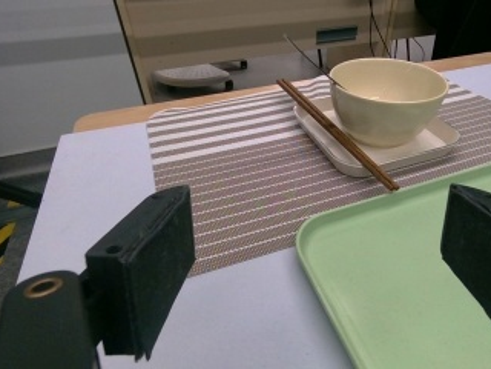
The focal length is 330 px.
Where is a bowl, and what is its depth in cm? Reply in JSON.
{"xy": [378, 100], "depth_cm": 30.3}
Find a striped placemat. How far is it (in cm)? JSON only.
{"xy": [232, 148], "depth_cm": 36.6}
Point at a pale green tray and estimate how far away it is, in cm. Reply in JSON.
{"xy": [411, 322], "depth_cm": 20.8}
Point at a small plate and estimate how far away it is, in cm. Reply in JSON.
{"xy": [428, 146], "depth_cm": 36.1}
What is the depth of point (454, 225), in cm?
9.0
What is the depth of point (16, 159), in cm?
132.3
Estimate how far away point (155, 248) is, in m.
0.074
